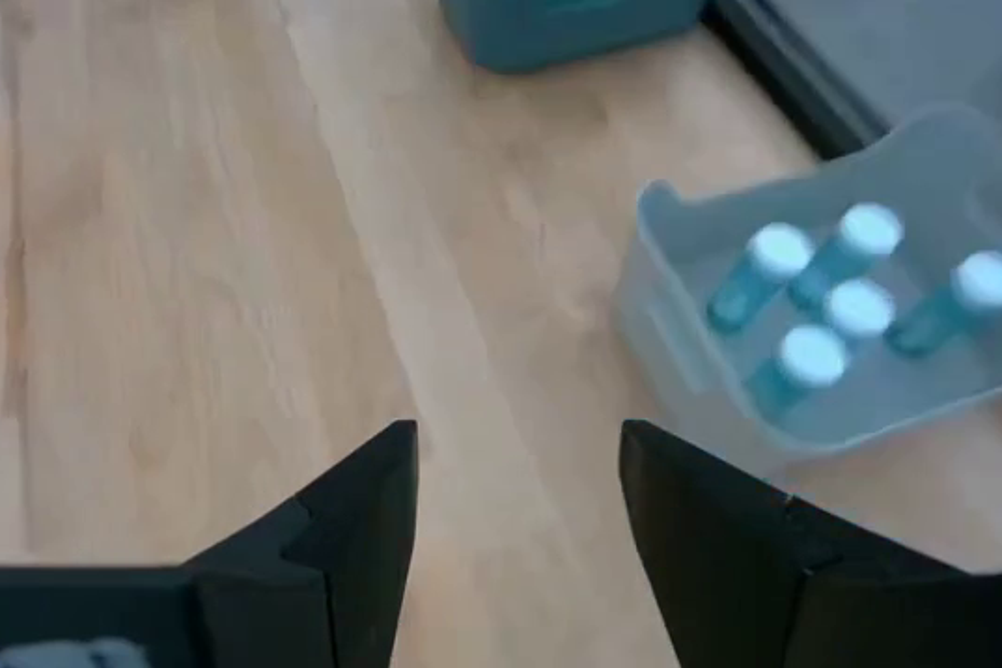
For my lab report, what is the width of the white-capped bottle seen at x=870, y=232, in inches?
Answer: 1.0 inches
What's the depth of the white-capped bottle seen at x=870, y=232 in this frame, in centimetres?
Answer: 28.5 centimetres
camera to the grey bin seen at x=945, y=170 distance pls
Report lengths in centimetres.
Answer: 31.3 centimetres
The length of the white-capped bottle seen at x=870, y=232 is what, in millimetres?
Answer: 66 millimetres
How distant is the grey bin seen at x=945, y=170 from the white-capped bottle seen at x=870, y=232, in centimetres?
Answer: 7.6 centimetres
